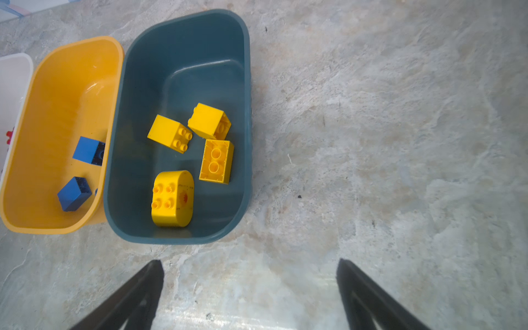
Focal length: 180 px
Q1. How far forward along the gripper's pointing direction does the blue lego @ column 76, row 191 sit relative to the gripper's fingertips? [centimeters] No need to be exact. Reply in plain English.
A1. The blue lego @ column 76, row 191 lies ahead of the gripper tips, along the gripper axis, by 17 cm.

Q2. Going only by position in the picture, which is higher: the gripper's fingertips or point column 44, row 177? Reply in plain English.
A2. In the picture, point column 44, row 177 appears higher than the gripper's fingertips.

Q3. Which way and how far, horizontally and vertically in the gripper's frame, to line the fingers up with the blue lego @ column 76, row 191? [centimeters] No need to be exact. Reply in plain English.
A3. The in-plane displacement from the gripper axis to the blue lego @ column 76, row 191 amounts to 25 cm left and 7 cm down.

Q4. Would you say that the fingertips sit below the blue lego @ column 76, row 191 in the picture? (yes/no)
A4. Yes.

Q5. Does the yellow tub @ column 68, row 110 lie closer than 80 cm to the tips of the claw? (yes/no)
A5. Yes

